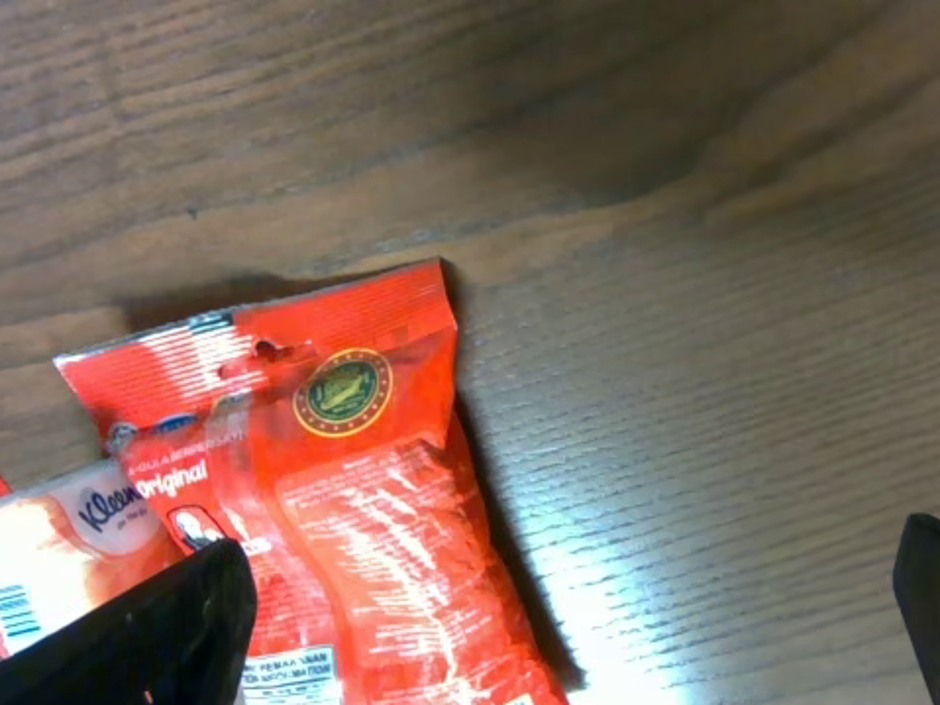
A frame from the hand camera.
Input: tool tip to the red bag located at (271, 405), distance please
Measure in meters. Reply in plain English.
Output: The distance separating the red bag located at (271, 405) from the fingertips is 0.121 meters.
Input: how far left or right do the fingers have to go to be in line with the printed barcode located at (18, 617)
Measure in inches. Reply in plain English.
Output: Centering the tool tip on the printed barcode located at (18, 617) calls for a sideways translation of 5.4 inches to the left.
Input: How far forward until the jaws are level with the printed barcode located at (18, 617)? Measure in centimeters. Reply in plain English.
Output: Moving straight along its axis, the tool tip reaches the level of the printed barcode located at (18, 617) after 4.5 centimeters.
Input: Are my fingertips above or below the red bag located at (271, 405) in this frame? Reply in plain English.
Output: In the frame, the fingertips are below the red bag located at (271, 405).
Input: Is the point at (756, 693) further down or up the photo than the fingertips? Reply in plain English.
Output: In the photo, the point at (756, 693) appears further down.
